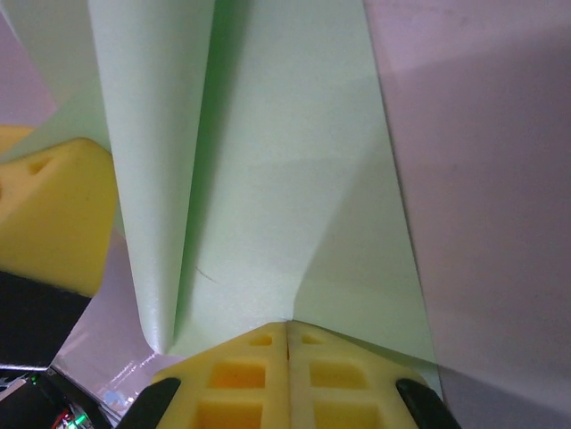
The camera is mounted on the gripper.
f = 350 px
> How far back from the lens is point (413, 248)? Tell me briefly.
I'd say 60 millimetres.
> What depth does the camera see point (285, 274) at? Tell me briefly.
Roughly 82 millimetres from the viewpoint.
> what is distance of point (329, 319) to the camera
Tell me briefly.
Maybe 82 millimetres.
